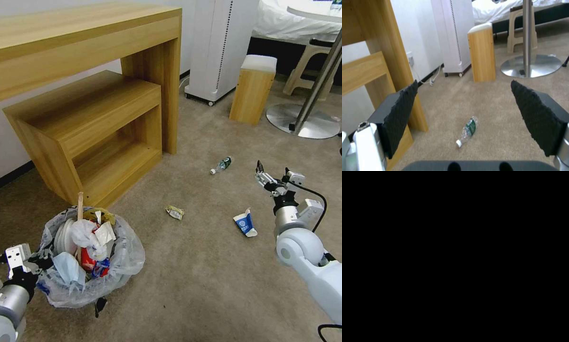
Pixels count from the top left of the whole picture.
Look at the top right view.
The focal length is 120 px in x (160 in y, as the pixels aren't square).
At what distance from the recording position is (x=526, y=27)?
1.11m

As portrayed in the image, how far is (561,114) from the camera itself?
2.93 inches

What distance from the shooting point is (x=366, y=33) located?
0.80 metres

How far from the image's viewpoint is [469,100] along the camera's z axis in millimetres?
1017

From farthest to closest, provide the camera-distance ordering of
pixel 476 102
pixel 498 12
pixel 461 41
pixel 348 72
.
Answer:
1. pixel 498 12
2. pixel 461 41
3. pixel 476 102
4. pixel 348 72

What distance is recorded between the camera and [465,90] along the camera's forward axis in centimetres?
117.9

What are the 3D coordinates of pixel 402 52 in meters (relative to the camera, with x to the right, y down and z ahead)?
(-0.324, -0.143, 0.684)

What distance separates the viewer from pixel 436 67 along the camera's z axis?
6.319 feet

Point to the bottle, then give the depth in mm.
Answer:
(467, 130), 680 mm

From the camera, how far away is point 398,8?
1.36 meters

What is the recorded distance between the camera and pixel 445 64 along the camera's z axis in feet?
5.10

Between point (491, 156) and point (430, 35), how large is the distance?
63.68 inches

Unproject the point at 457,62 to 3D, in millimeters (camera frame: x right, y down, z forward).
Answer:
(24, -211, 1439)

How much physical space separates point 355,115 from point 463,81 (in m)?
1.09

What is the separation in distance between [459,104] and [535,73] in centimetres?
73.3

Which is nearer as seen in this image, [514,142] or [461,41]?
[514,142]

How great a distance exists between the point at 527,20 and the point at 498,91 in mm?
605

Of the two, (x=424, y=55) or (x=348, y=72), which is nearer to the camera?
(x=348, y=72)
